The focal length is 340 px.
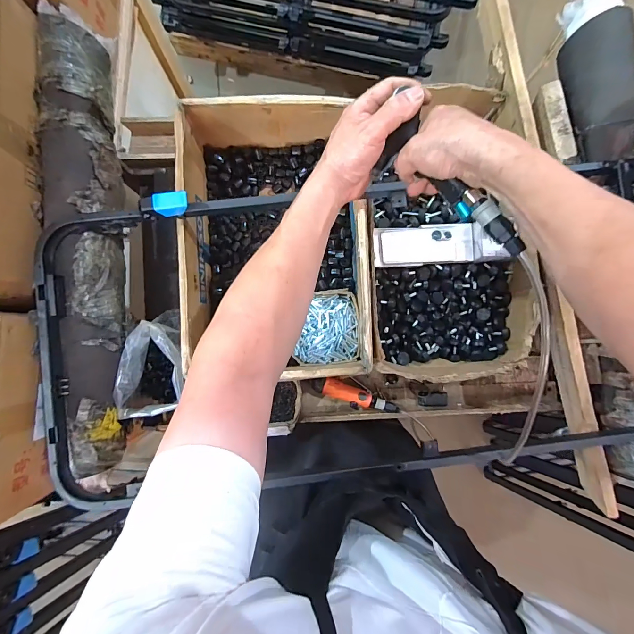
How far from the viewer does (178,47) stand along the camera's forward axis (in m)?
1.464

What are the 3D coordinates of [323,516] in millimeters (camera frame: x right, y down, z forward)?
(11, 329, 567)

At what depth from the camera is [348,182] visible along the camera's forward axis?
0.402 m

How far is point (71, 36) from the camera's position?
63.1 cm

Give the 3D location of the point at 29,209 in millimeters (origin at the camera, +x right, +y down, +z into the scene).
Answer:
(-511, -191, 609)

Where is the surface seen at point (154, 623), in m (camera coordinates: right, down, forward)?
(-0.090, 0.169, 0.189)

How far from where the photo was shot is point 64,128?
0.619m

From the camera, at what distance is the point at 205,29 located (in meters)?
1.346

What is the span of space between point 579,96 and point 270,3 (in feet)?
3.605

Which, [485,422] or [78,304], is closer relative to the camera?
[78,304]

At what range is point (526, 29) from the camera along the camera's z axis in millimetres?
1648

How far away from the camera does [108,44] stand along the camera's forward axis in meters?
0.718

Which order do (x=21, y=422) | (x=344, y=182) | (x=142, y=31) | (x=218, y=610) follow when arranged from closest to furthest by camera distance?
1. (x=218, y=610)
2. (x=344, y=182)
3. (x=21, y=422)
4. (x=142, y=31)

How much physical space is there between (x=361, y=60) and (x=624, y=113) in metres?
1.026

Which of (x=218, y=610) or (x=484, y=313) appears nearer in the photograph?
(x=218, y=610)

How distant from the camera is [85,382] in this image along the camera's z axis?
0.614 m

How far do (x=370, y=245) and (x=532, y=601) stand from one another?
54.7 cm

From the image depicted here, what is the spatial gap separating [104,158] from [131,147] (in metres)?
0.260

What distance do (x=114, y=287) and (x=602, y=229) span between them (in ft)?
2.364

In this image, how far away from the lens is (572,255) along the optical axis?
290mm

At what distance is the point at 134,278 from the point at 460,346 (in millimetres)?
898

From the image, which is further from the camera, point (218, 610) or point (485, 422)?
point (485, 422)

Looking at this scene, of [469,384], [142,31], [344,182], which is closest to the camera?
[344,182]
